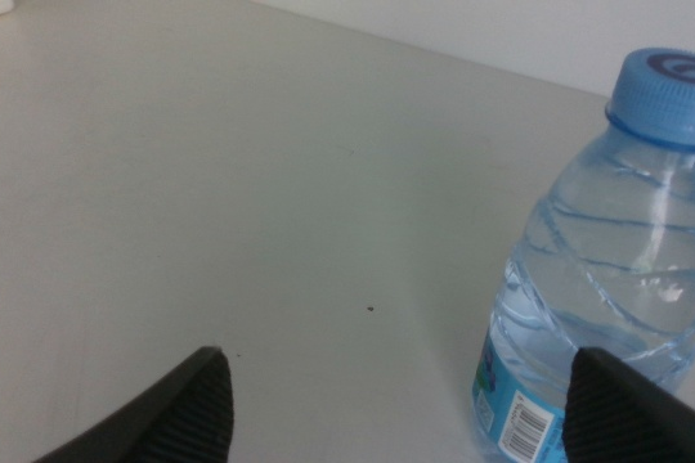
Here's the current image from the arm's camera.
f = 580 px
- How far off is the bottle @ (617,257) from the fingertips in each gripper direction? In centimetres, please. No need to be exact.
- 6 centimeters right / 1 centimeter up / 5 centimeters forward
